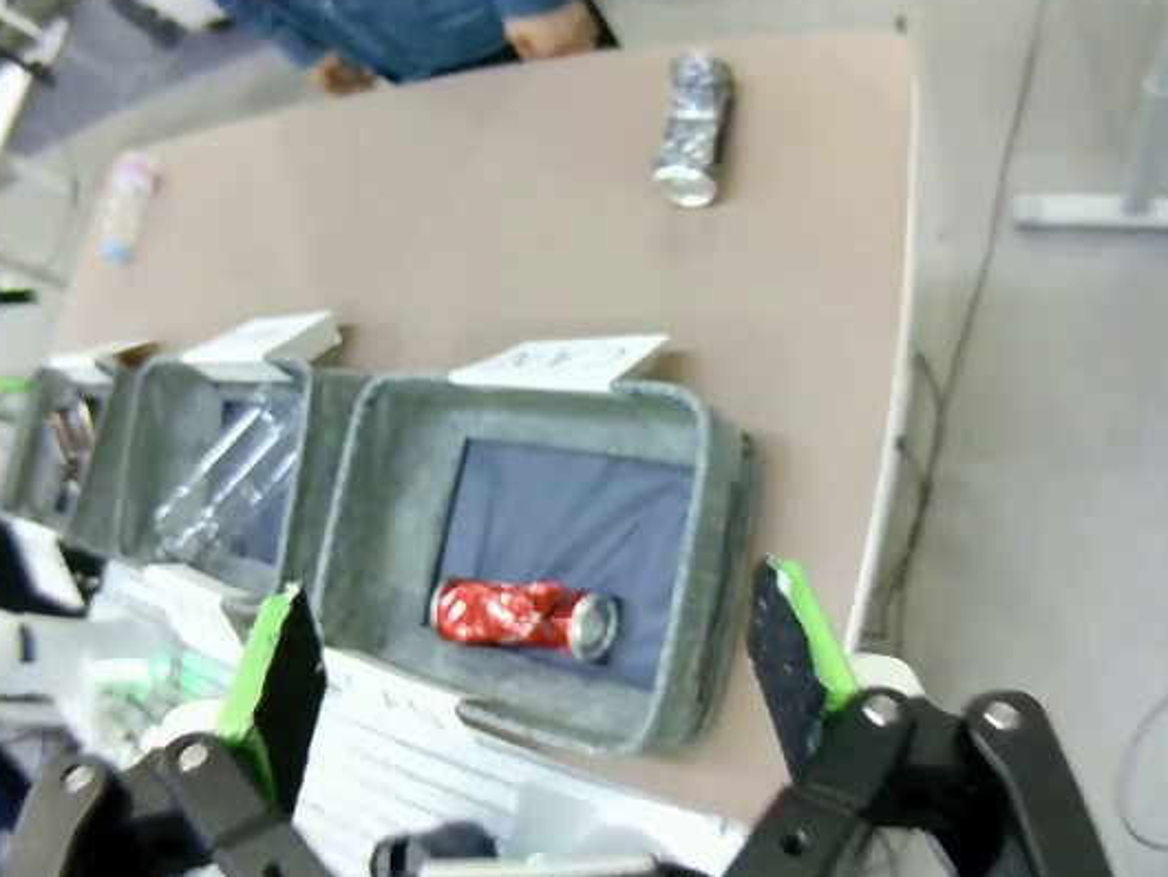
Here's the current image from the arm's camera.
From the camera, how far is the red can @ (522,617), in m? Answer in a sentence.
Looking through the camera, the red can @ (522,617) is about 0.549 m away.
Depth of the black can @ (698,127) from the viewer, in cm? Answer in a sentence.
The camera is separated from the black can @ (698,127) by 57.6 cm.
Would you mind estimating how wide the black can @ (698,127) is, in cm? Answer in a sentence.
The black can @ (698,127) measures 4.3 cm across.
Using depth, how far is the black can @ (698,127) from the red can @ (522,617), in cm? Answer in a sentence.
The red can @ (522,617) lies at a distance from the black can @ (698,127) of about 38.6 cm.
